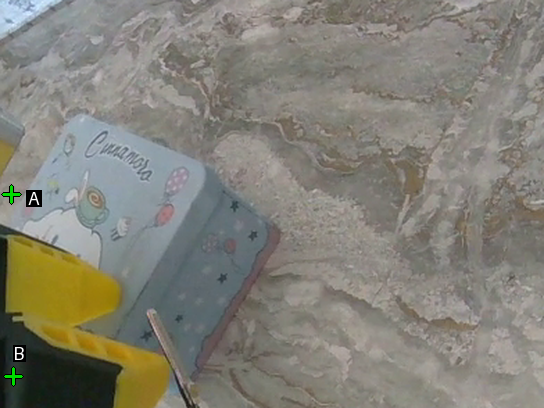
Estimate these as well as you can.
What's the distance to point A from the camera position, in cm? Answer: 57.3
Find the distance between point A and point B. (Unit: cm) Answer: 49.0
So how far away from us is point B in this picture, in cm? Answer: 13.7
